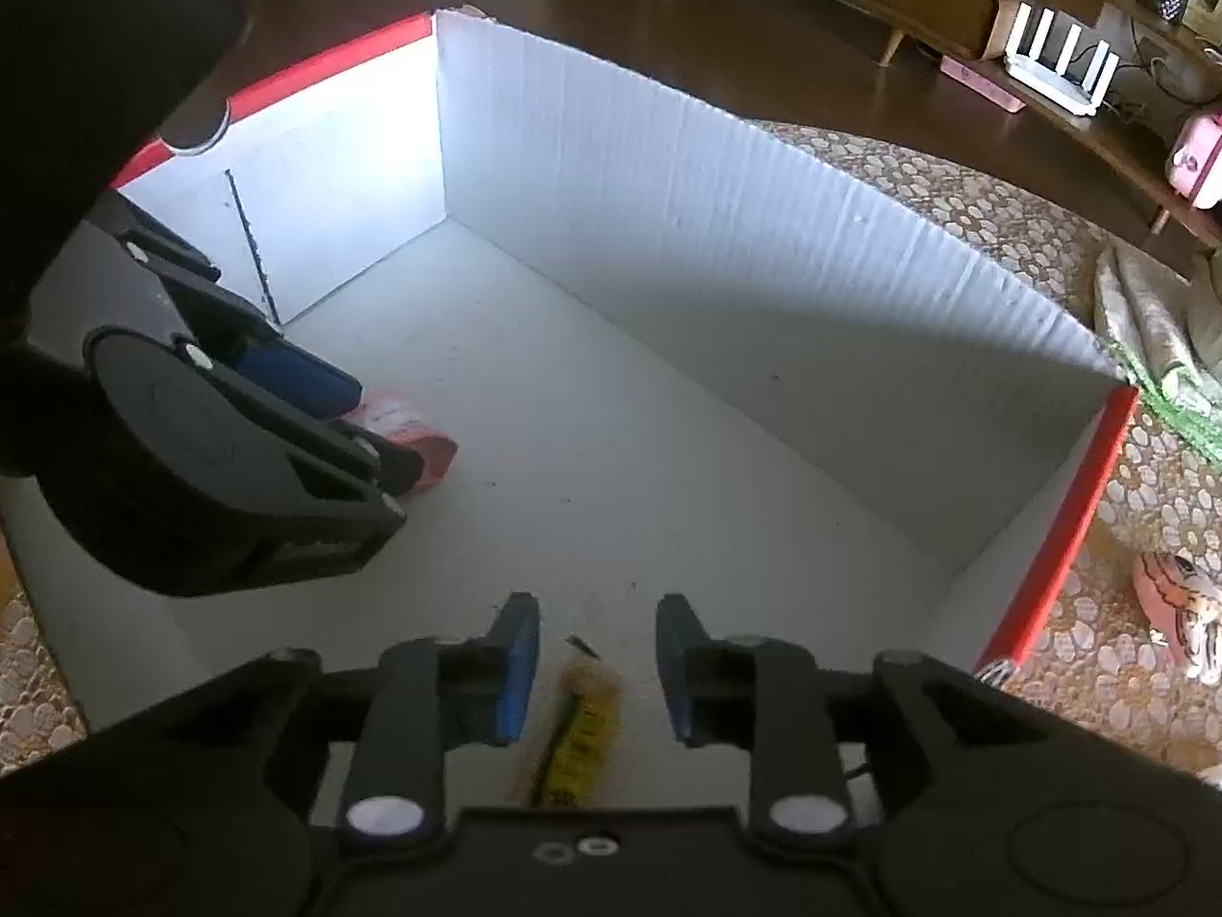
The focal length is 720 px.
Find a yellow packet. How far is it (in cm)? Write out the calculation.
Location: (582, 734)
Edges: (555, 722), (617, 737)
Size in pixels = sqrt((617 - 555)^2 + (737 - 722)^2) = 64 px
True size ≈ 1.8 cm
Distance = focal length * true size / size in pixels = 720 * 1.8 / 64 = 20.2 cm
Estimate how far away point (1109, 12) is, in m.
1.086
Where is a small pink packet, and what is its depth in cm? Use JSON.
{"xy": [1183, 605], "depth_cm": 19.5}
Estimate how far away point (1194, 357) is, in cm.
29.6
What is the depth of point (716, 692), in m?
0.094
